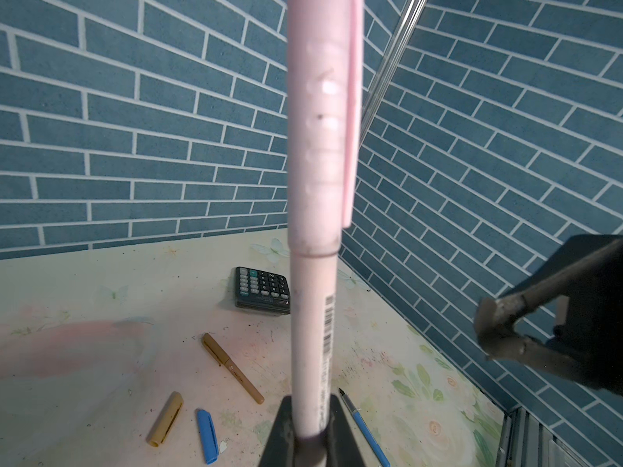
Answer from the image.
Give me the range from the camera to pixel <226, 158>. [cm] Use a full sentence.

Pixel <226, 158> has a depth from the camera of 57.7cm.

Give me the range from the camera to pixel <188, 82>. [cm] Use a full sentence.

Pixel <188, 82> has a depth from the camera of 45.3cm.

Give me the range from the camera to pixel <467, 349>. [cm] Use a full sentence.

Pixel <467, 349> has a depth from the camera of 68.3cm.

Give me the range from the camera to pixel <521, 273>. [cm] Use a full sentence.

Pixel <521, 273> has a depth from the camera of 59.6cm.

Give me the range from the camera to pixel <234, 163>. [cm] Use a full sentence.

Pixel <234, 163> has a depth from the camera of 59.7cm.

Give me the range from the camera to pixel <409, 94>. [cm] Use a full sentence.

Pixel <409, 94> has a depth from the camera of 72.7cm.

